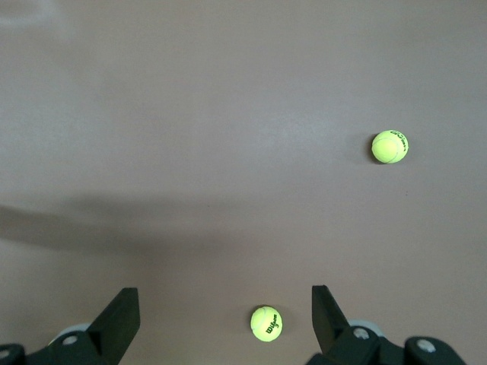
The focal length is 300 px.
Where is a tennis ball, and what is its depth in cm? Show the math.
Position in the image: (266, 322)
Edges: (250, 324), (281, 324)
Size in the image = 281 - 250 = 31 px
True size ≈ 6.6 cm
Depth = focal length · true size / size in the image = 300 · 6.6 / 31 = 63.9 cm
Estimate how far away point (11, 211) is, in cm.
66.4
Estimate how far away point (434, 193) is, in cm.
63.0
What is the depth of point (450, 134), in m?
0.617
